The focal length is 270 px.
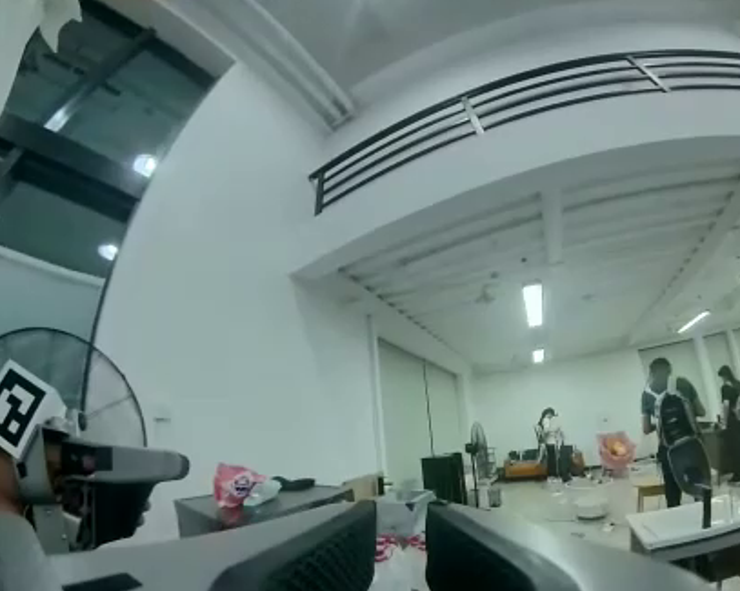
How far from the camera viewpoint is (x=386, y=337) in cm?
357.2

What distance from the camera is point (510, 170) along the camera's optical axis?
4.906 ft

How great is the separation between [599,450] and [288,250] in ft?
20.568

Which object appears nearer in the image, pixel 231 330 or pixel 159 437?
pixel 159 437

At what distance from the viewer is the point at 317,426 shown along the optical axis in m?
2.000

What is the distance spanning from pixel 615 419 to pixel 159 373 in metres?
7.366

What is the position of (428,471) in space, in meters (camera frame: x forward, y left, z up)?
(2.769, -0.674, -2.087)

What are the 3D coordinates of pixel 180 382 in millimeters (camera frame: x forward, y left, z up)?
(1319, 1049, -422)

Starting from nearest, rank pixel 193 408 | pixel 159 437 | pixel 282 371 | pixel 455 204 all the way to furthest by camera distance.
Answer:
pixel 159 437 < pixel 193 408 < pixel 455 204 < pixel 282 371

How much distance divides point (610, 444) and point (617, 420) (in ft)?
3.081

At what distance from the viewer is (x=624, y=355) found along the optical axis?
14.931 feet

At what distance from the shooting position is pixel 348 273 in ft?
9.327

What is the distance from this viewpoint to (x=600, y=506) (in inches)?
78.35

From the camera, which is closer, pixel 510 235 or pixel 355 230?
pixel 355 230

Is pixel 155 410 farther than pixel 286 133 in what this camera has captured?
No

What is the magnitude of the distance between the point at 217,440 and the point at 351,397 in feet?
4.417

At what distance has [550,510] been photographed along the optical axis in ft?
8.634

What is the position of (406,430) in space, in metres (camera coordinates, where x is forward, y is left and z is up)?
(3.407, -0.479, -1.825)

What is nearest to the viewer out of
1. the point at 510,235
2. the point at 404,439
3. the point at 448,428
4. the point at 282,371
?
the point at 282,371

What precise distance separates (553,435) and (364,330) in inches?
188.51

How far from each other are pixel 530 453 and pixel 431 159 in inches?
245.34

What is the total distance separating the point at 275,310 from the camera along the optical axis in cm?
207.5

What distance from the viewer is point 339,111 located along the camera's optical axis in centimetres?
340.2
